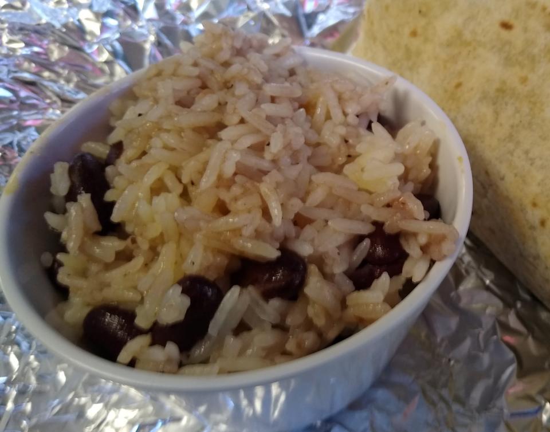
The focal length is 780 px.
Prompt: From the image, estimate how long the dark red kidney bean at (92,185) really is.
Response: 0.6 inches

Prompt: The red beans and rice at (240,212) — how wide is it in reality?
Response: 2.8 inches

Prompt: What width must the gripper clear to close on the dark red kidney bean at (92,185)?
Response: 0.3 inches

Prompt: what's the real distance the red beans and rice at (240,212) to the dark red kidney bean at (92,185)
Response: 1.2 inches

